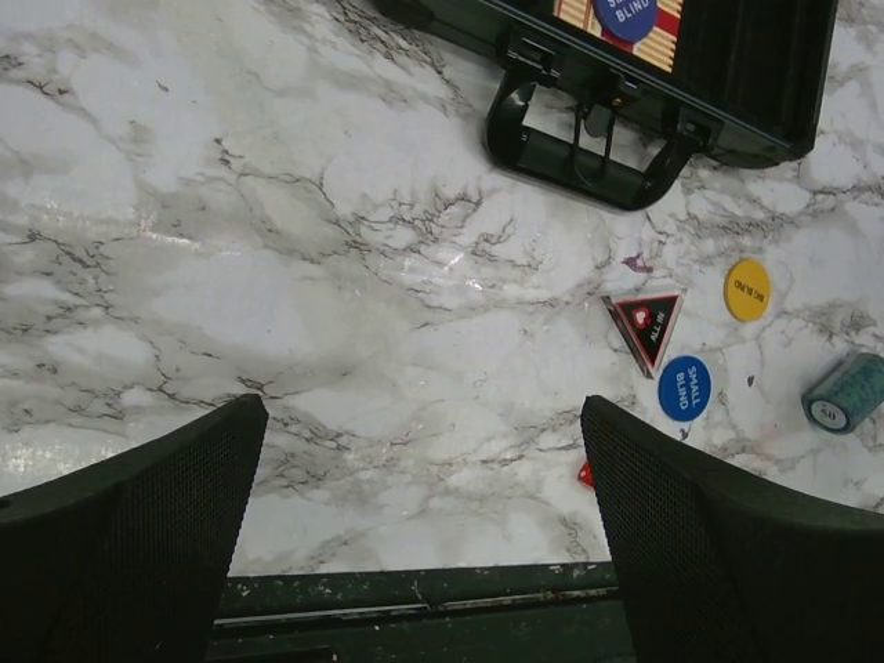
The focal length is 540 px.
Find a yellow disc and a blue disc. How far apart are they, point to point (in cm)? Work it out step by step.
Yellow disc: pixel (747, 286), depth ≈ 41.8 cm
Blue disc: pixel (685, 380), depth ≈ 39.7 cm
Gap in the image plane ≈ 9.2 cm
Depth gap = 41.8 − 39.7 = 2.1 cm
Straight-line distance = √(gap in the image plane² + depth gap²) = √(9.2² + 2.1²) = 9.4 cm
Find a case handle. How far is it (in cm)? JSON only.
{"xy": [520, 148], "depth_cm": 31.4}
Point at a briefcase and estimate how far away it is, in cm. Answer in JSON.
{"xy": [723, 76], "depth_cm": 36.7}
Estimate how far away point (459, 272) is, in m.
0.323
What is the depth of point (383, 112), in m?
0.300
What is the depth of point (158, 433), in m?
0.264
